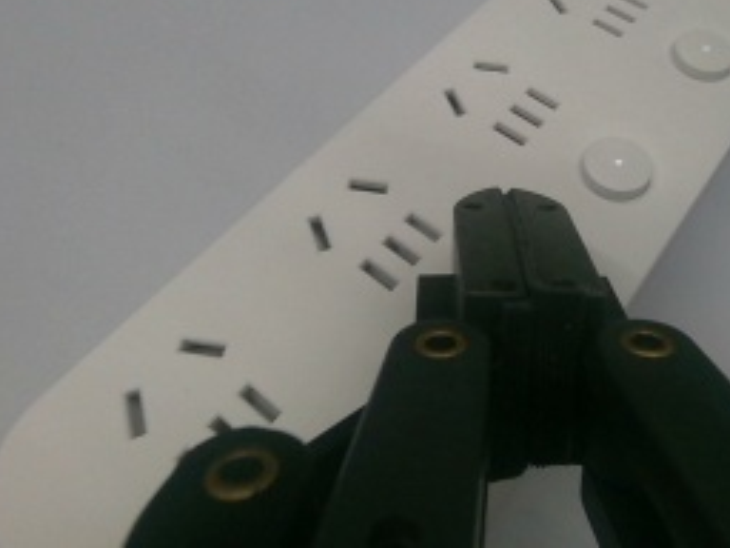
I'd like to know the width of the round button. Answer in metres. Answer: 0.014
